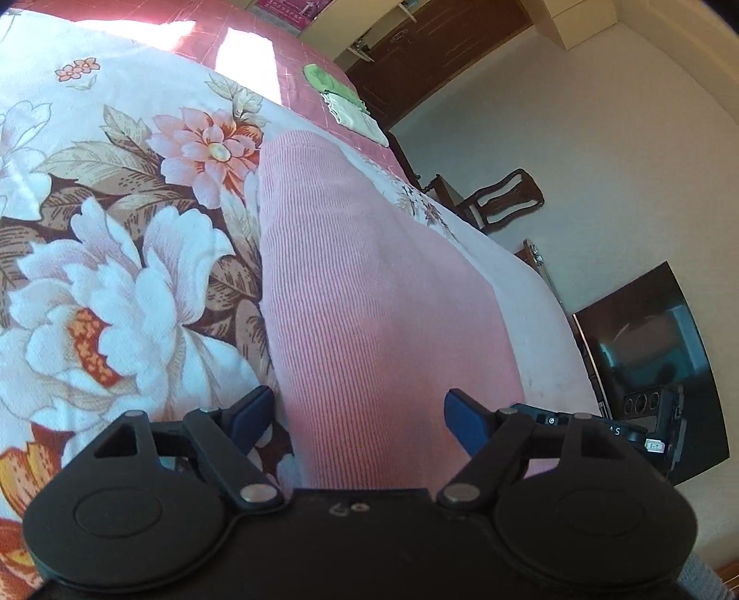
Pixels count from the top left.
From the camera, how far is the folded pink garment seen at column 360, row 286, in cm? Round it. Maybe 16 cm.
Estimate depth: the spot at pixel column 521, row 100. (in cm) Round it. Roughly 223 cm.
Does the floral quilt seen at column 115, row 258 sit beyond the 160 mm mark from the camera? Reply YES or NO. NO
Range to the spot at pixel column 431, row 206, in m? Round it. It's roughly 0.42 m from the lens.
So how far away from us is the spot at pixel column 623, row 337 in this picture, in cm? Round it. 148 cm.
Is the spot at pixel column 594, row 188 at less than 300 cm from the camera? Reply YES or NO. YES
